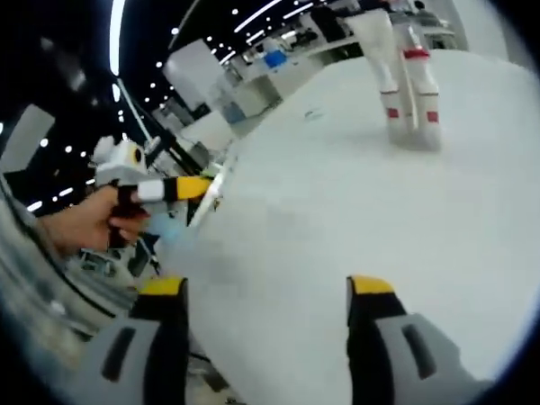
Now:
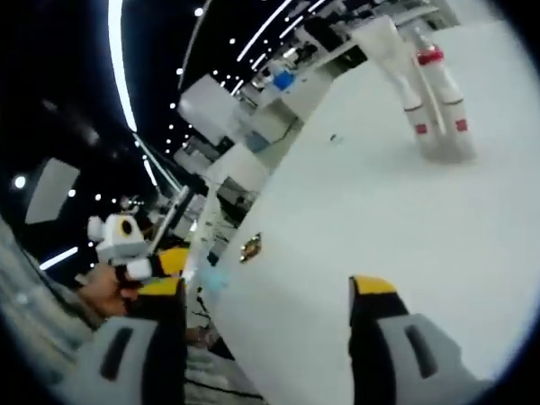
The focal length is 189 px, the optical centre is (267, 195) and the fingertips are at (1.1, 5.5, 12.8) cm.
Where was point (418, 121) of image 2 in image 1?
[391, 105]
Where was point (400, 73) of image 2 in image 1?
[384, 62]
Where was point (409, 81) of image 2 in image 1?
[391, 71]
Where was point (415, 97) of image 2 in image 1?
[392, 84]
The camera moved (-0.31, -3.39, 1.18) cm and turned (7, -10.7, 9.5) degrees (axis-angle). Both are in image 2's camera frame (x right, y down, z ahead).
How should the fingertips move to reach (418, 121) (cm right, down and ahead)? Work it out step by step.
Same point in image 1: (391, 105)
Lens distortion: too large to triangulate
Estimated depth ≈ 15.3 cm
Right of the camera ≈ 17.5 cm
Down from the camera ≈ -8.6 cm
From the fingertips = (right, down, depth) - fingertips = (17.5, -8.6, 15.3) - (1.1, 5.5, 12.8) = (16.4, -14.1, 2.5) cm
Between the fingers? no
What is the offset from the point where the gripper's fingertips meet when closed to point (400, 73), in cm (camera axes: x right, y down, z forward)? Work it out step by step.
Same point in image 1: (384, 62)
Lens distortion: too large to triangulate
Estimated depth ≈ 14.1 cm
Right of the camera ≈ 15.4 cm
Down from the camera ≈ -14.2 cm
From the fingertips = (right, down, depth) - fingertips = (15.4, -14.2, 14.1) - (1.1, 5.5, 12.8) = (14.3, -19.7, 1.3) cm
Between the fingers? no
